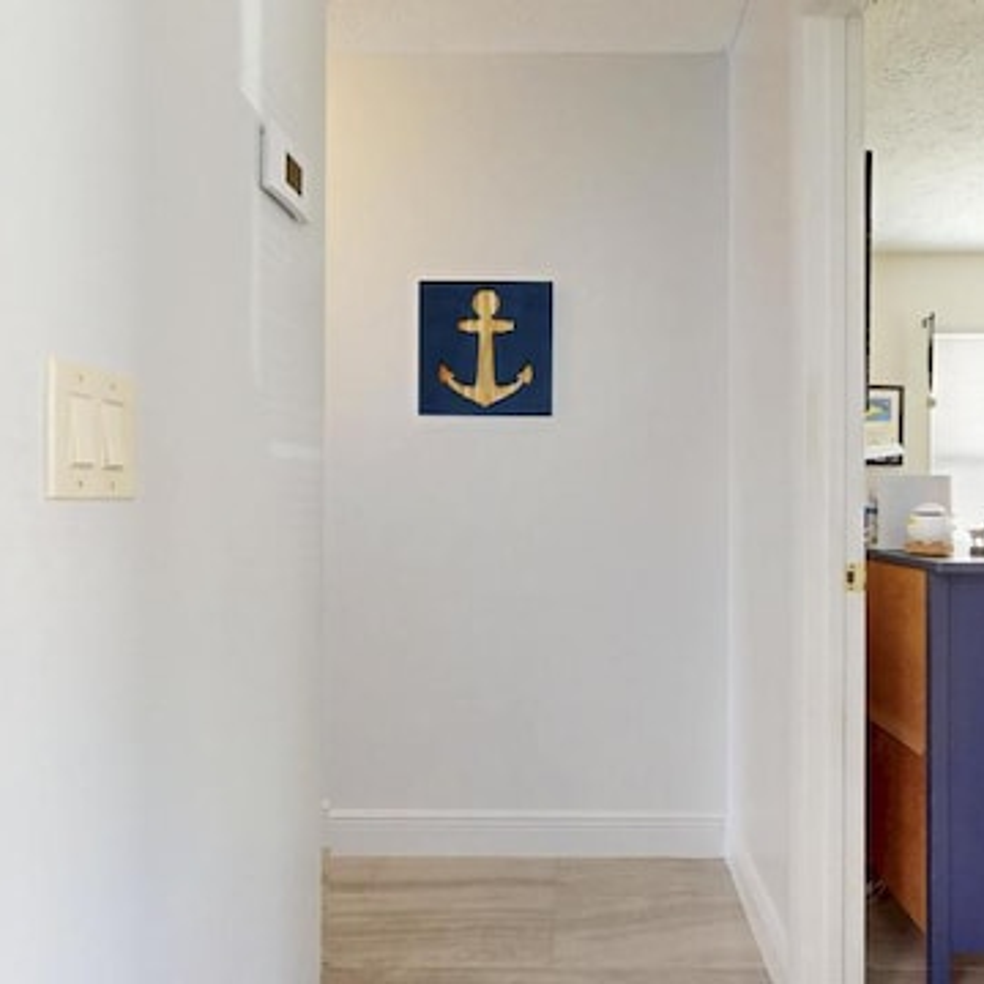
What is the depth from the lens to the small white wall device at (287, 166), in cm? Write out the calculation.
Edge pixels: (264, 121), (305, 222)
Real span parallel to the image plane ~ 13.8 cm
Span in the image = sqrt((305 - 264)**2 + (222 - 121)**2) = 109 px
Focal length ~ 1080 px
Distance = focal length * real span / span in the image = 1080 * 13.8 / 109 = 136.7 cm
